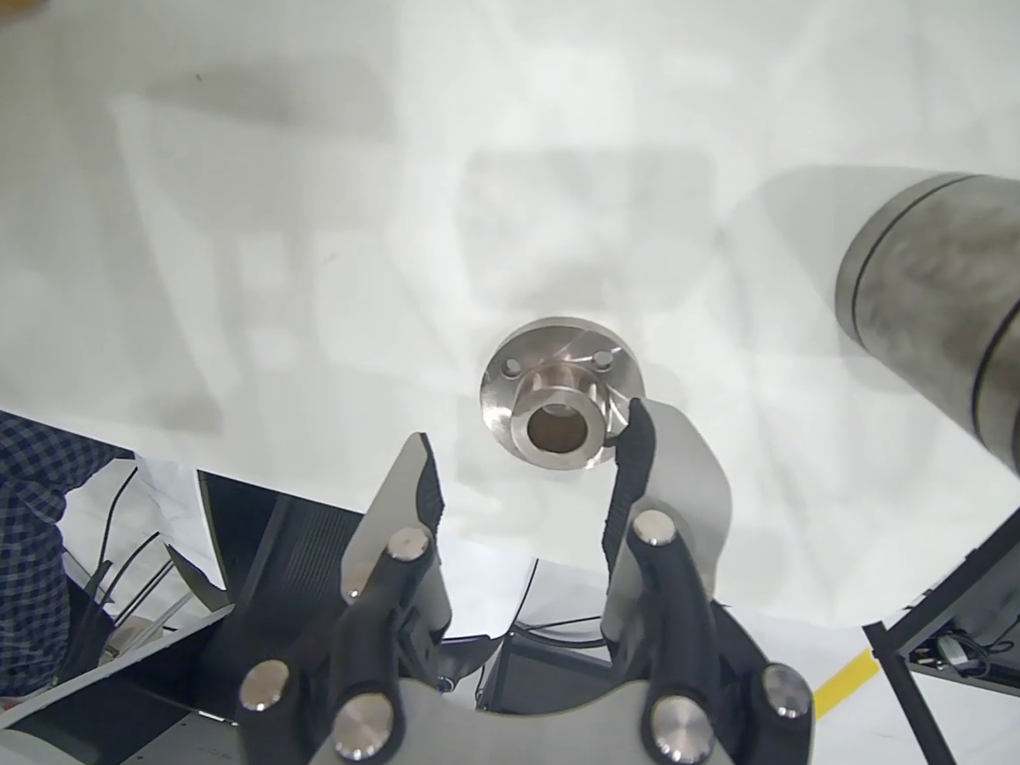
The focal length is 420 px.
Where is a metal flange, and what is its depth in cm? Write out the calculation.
Pixel: (554, 377)
Edges: (521, 458), (597, 325)
Apparent size = √((597 − 521)² + (458 − 325)²) = 153 px
Actual size ≈ 4.7 cm
Depth = focal length × actual size / apparent size = 420 × 4.7 / 153 = 12.9 cm
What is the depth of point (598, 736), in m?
0.06
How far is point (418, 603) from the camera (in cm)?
8.3
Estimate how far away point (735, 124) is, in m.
0.10
